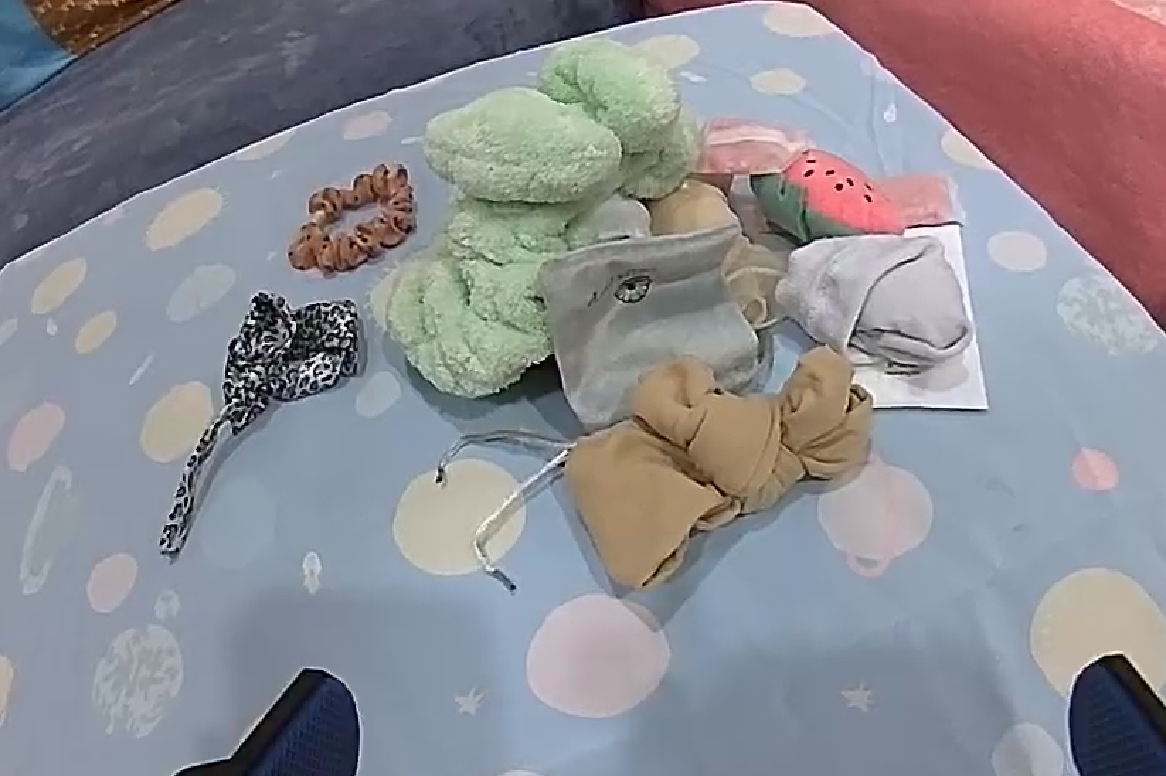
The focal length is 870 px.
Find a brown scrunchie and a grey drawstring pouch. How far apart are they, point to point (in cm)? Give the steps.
Brown scrunchie: pixel (322, 249), depth ~ 42.3 cm
Grey drawstring pouch: pixel (645, 302), depth ~ 31.6 cm
Difference across the image ~ 18.6 cm
Depth difference = 42.3 - 31.6 = 10.7 cm
Distance = sqrt(difference across the image**2 + depth difference**2) = sqrt(18.6**2 + 10.7**2) = 21.5 cm
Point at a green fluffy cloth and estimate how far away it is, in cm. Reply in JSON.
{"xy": [534, 160], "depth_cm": 27.4}
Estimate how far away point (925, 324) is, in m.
0.320
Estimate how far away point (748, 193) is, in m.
0.387
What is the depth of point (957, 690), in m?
0.267
